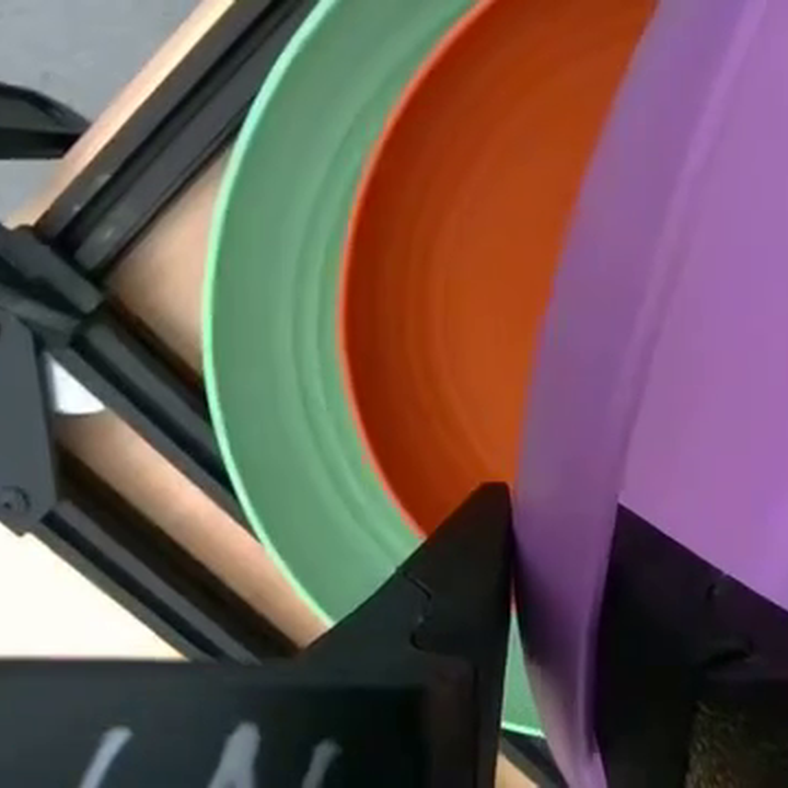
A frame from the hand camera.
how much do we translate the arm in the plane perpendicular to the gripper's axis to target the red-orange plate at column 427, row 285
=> 1.0 inches left, 0.6 inches up
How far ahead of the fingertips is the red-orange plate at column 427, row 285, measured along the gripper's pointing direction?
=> 4.3 inches
